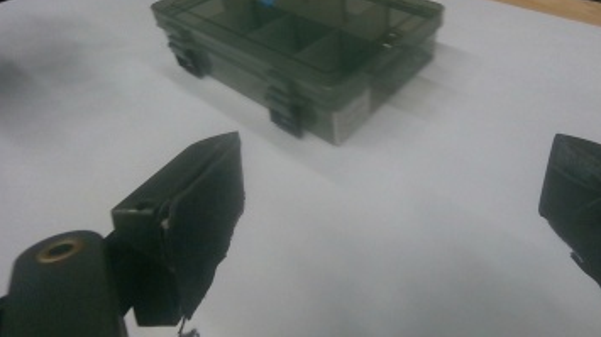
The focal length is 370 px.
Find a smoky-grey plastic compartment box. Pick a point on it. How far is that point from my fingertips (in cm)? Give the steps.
Where the fingertips would meet: at (383, 154), depth ≈ 11.2 cm
Smoky-grey plastic compartment box: at (312, 27), depth ≈ 28.5 cm
Ahead = object depth - fingertip depth = 28.5 - 11.2 = 17.3 cm
Right of the fingertips ≈ -4.2 cm
Down from the fingertips ≈ -8.8 cm
Straight-line distance = sqrt(ahead^2 + right^2 + down^2) = sqrt(17.3^2 + (-4.2)^2 + (-8.8)^2) = 19.9 cm
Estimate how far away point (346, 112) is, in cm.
22.9
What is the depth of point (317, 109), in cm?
22.6
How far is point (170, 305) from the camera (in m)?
0.063
